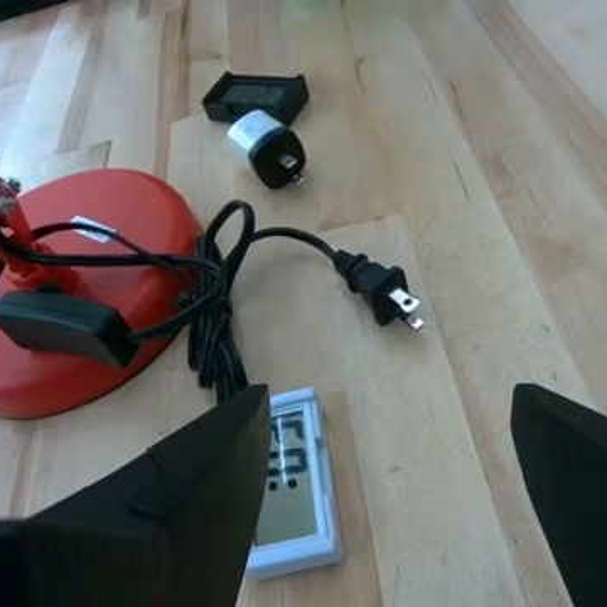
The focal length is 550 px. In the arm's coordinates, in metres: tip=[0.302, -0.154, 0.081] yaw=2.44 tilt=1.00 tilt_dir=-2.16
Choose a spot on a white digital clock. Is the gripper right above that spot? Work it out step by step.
White digital clock: pixel (297, 533)
Where the gripper would land: (427, 532)
Error right in the picture: about -0.043 m
Error up in the picture: about -0.001 m
Picture right, in the arm's axes = (cos(yaw), sin(yaw)) = (cos(2.44), sin(2.44)) = (-0.764, 0.645)
Picture up, in the arm's axes = (-sin(yaw), cos(yaw)) = (-0.645, -0.764)
Move = error right * picture right + error up * picture up = -0.043 * (-0.764, 0.645) + (-0.001) * (-0.645, -0.764) = (0.033, -0.027) m
Goal = tip + move = (0.302, -0.154) + (0.033, -0.027) = (0.335, -0.181) m
Distance to move = sqrt(0.033^2 + (-0.027)^2) = 0.043 m
Lined up (within 0.02 m)? 0.043 >= 0.02, so no
